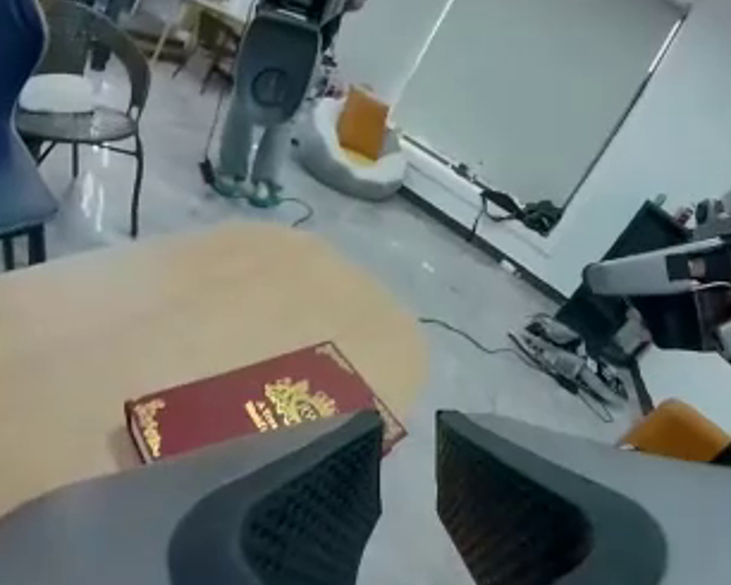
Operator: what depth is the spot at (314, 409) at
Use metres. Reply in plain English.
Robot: Measured from the camera, the spot at (314, 409) is 0.430 metres away.
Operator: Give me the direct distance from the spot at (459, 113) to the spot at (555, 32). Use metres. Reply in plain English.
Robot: Taking depth into account, the spot at (459, 113) and the spot at (555, 32) are 1.009 metres apart.
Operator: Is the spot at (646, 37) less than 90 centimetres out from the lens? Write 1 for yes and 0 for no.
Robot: 0
